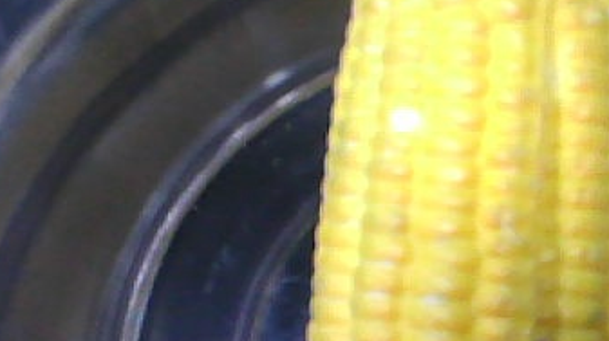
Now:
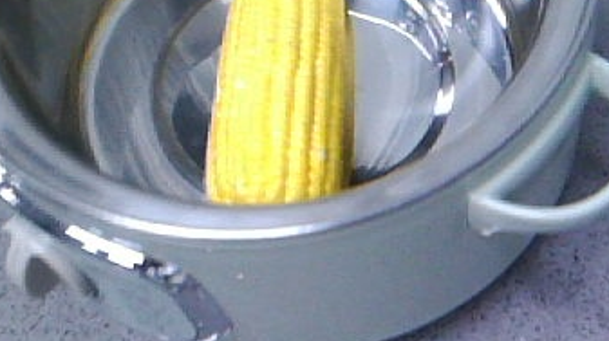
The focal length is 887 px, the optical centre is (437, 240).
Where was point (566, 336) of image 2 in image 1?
out of view
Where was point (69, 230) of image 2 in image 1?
out of view
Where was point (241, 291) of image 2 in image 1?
out of view
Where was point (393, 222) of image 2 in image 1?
out of view
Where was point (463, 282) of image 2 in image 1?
out of view
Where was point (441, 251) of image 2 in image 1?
out of view
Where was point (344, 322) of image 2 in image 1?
out of view
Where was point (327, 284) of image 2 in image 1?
out of view
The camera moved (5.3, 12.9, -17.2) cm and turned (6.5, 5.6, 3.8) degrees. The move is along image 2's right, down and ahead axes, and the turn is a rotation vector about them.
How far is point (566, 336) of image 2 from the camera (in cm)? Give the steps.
In image 1: out of view, so can't triangulate
Depth ≈ 39.4 cm
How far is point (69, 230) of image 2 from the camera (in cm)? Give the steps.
In image 1: out of view, so can't triangulate
Depth ≈ 28.7 cm
